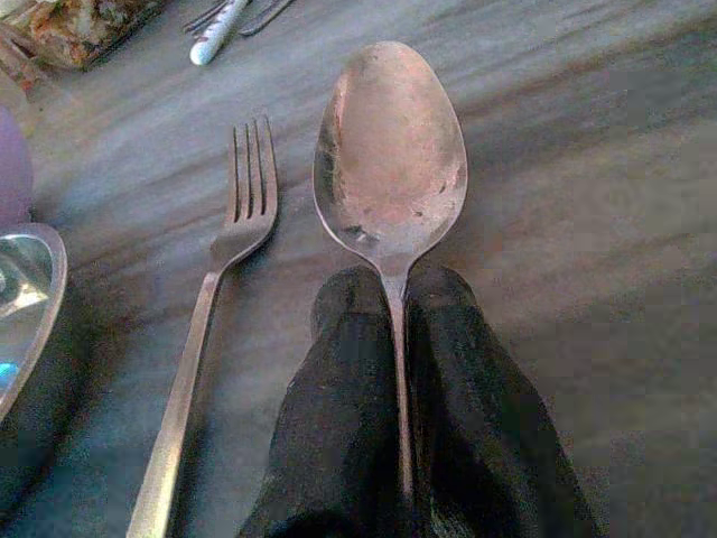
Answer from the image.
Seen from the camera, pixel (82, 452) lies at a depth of 12.4 cm.
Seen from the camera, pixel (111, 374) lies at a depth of 13.8 cm.
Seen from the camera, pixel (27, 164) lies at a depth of 22.6 cm.
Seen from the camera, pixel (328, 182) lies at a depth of 12.7 cm.
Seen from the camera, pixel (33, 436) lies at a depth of 11.7 cm.
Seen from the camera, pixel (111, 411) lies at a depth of 12.9 cm.
